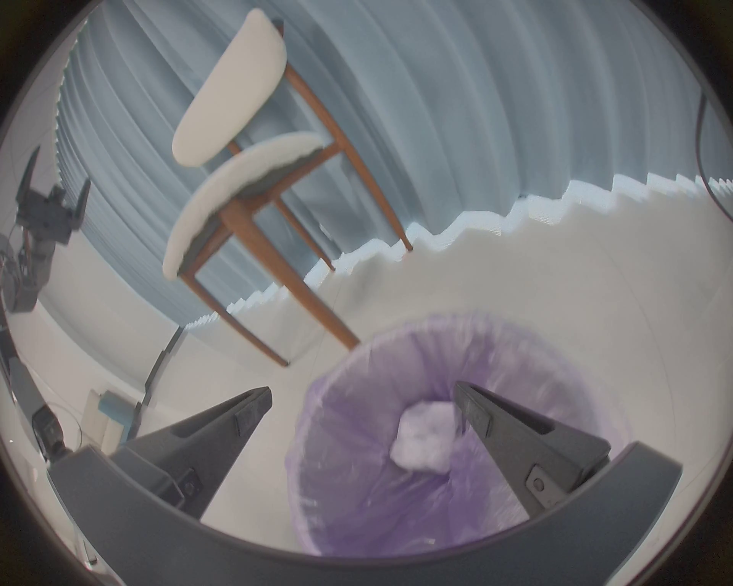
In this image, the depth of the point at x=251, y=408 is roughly 0.07 m.
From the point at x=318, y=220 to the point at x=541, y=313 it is 0.71 m.
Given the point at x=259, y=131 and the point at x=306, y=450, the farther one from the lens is the point at x=259, y=131.
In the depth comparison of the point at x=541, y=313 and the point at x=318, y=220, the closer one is the point at x=541, y=313.
